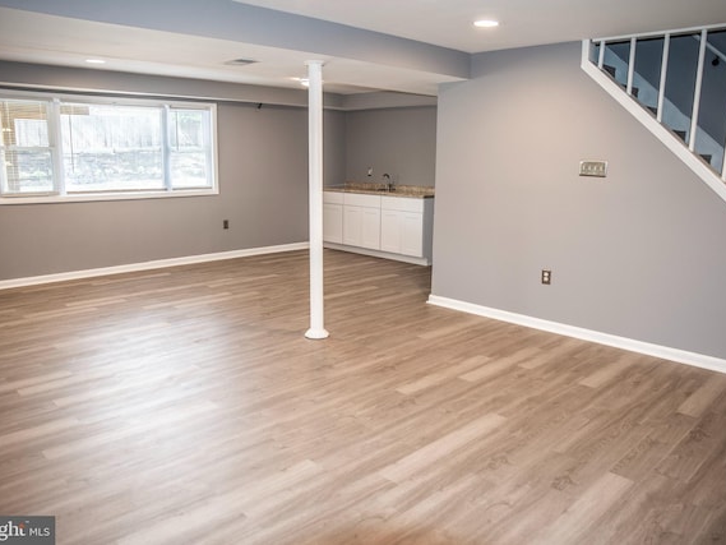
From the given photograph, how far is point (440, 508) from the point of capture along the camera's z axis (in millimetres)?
2441

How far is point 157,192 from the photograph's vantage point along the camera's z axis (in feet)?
23.9

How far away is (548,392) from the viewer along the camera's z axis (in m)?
3.66

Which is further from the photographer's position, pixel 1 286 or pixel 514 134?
pixel 1 286

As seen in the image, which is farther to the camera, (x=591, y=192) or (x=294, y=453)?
(x=591, y=192)

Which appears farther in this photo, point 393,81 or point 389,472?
point 393,81

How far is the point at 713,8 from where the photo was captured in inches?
135

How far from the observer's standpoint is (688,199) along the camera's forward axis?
4106mm

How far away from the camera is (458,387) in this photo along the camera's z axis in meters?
3.73

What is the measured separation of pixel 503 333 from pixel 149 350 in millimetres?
2764

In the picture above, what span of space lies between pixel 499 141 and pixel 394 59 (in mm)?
1210

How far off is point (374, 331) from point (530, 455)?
217cm

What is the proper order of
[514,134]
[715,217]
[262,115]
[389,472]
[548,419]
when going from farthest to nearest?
[262,115] → [514,134] → [715,217] → [548,419] → [389,472]

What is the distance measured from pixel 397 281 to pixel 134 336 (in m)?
3.02

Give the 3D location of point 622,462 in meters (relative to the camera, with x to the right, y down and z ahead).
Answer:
(1.25, 0.91, 2.83)

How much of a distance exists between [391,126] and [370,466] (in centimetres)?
646

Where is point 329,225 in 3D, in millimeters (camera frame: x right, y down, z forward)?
(-482, -690, 8668)

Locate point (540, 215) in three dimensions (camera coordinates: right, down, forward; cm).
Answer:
(148, -48, 492)

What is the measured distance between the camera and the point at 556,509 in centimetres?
244

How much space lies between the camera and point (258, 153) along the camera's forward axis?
815 centimetres

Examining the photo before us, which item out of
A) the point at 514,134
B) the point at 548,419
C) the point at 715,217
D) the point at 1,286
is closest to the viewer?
the point at 548,419

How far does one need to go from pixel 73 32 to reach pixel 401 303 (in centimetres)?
354

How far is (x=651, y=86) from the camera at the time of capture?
4935mm
